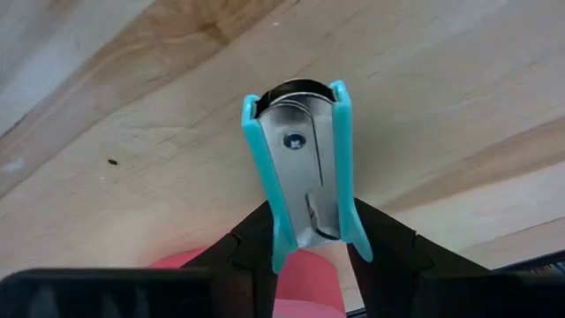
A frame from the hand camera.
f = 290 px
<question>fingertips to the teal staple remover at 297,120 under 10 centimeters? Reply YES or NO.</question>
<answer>YES</answer>
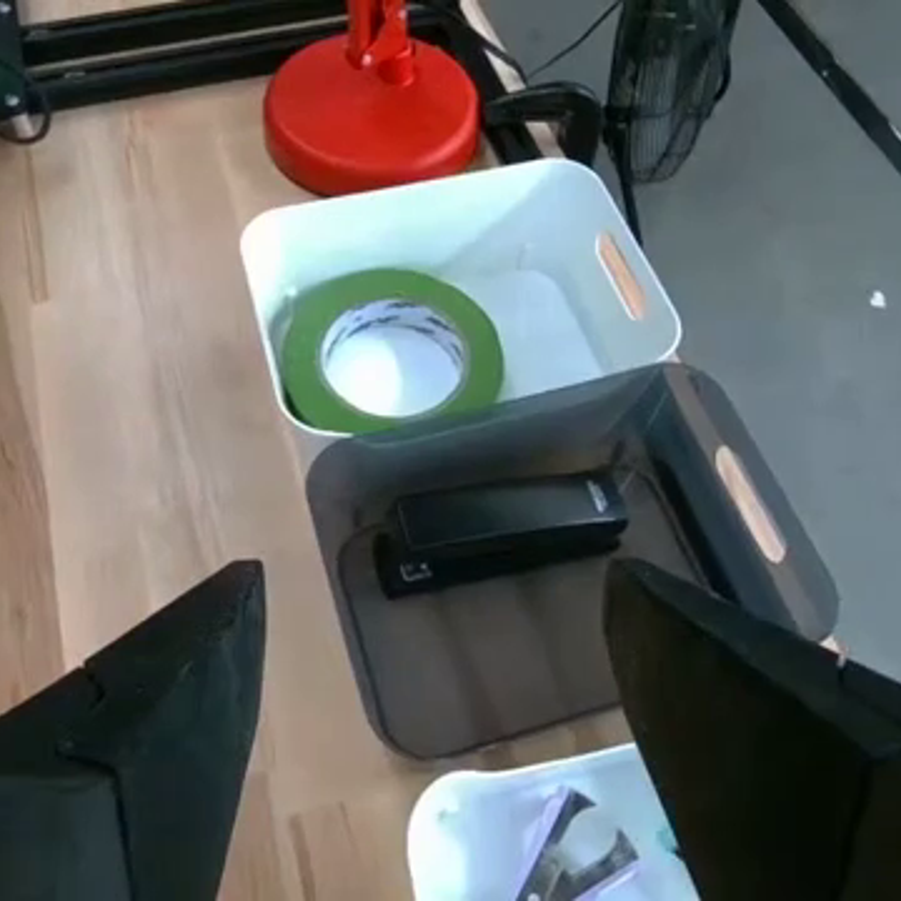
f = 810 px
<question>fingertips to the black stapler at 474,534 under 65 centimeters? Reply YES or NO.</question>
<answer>YES</answer>
